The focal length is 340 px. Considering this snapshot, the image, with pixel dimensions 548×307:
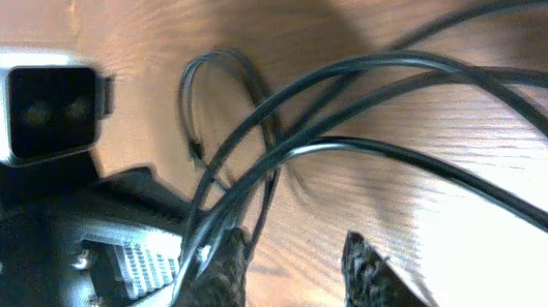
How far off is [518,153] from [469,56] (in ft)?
0.136

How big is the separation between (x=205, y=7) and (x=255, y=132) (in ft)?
0.402

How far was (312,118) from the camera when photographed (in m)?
0.208

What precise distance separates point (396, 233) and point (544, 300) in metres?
0.065

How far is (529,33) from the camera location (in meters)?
0.111

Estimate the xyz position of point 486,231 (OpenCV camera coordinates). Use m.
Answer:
(0.088, 0.032, 0.136)

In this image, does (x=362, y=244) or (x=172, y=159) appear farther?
(x=172, y=159)

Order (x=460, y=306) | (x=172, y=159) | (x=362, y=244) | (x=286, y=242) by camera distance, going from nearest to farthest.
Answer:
1. (x=362, y=244)
2. (x=460, y=306)
3. (x=286, y=242)
4. (x=172, y=159)

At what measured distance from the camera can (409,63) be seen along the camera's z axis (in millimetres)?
148

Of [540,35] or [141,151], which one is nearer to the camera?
[540,35]

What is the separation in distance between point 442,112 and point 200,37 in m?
0.236

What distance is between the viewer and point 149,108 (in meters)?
0.471

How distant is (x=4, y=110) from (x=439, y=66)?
175 mm

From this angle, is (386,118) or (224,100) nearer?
(386,118)

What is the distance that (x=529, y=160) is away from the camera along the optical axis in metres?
0.119

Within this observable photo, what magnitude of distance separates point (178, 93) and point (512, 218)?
332mm

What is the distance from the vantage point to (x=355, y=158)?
18.6 centimetres

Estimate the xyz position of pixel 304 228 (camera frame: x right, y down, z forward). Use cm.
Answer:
(2.2, 5.3, 23.8)

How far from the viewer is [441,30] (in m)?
0.134

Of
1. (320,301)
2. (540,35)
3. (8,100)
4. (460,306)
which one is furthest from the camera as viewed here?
(320,301)

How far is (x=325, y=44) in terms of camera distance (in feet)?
0.613

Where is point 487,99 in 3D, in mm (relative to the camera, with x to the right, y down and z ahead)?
(83, -21, 126)

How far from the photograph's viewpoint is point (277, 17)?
21.6 centimetres
